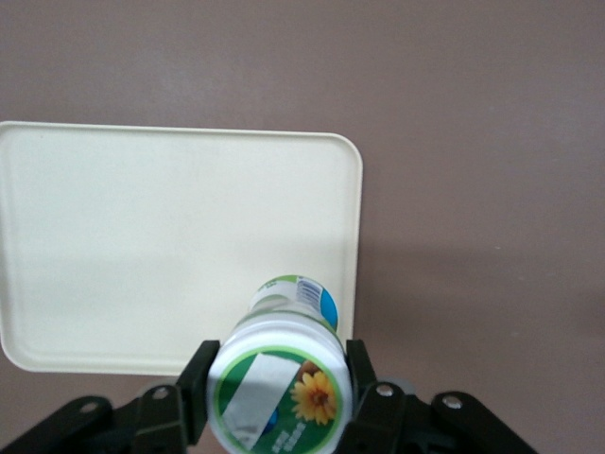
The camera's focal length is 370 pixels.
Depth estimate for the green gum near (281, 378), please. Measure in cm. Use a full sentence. The green gum near (281, 378) sits 12.6 cm from the camera.
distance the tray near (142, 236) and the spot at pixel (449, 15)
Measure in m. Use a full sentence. The vector from the tray near (142, 236) to the spot at pixel (449, 15) has a length of 0.385 m.
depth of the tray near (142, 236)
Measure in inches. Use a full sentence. The z-distance from the camera to the tray near (142, 236) is 15.2 in.
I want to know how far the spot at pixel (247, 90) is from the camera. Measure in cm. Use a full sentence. The distance between the lens and the spot at pixel (247, 90) is 36.5 cm.
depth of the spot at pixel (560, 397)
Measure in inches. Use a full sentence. Measured from the camera, the spot at pixel (560, 397) is 16.8 in away.
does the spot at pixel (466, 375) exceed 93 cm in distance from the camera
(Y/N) N
